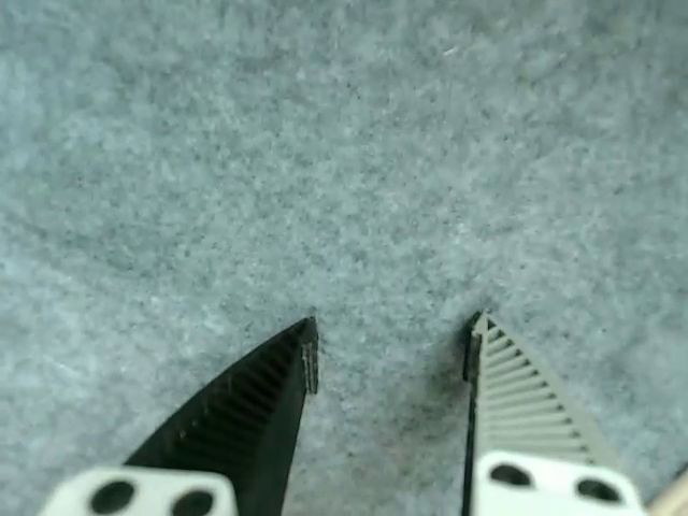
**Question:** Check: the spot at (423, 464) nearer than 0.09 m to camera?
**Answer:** no

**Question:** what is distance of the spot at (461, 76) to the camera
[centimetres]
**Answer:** 10.6

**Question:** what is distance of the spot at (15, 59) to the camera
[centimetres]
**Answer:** 10.2

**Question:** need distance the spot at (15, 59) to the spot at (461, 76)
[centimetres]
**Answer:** 9.5

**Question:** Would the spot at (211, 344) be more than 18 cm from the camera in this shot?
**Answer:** no

